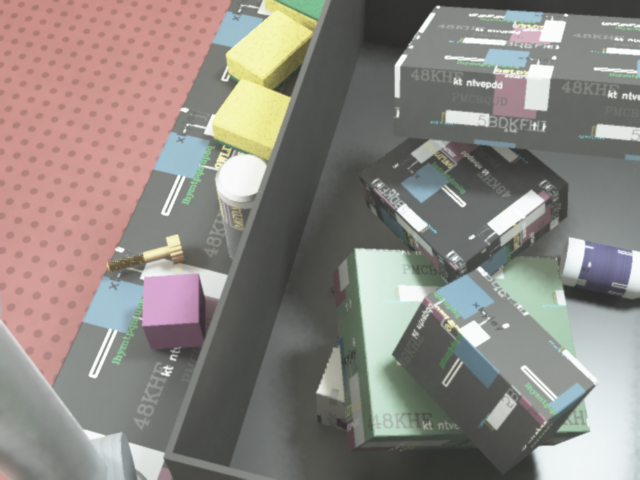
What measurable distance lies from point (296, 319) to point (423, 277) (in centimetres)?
18.5

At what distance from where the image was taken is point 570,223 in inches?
38.34

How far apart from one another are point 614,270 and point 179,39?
4.579 feet

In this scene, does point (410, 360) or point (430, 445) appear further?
point (430, 445)

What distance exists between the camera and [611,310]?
921 mm

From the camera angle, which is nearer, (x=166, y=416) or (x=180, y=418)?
(x=180, y=418)

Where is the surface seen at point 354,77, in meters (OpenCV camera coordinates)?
(0.040, -0.188, 1.079)

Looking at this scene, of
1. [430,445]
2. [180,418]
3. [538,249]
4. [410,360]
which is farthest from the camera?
[538,249]

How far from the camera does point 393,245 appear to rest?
3.157ft

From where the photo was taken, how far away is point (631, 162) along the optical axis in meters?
1.013

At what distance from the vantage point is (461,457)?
847mm

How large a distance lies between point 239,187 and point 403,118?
0.176m

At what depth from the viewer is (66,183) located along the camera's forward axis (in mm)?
1870

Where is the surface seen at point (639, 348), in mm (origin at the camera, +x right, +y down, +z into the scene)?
(308, 105, 900)

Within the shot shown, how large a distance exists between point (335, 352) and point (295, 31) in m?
0.420

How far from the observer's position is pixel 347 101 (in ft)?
3.481

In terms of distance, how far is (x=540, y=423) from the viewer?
0.634 meters
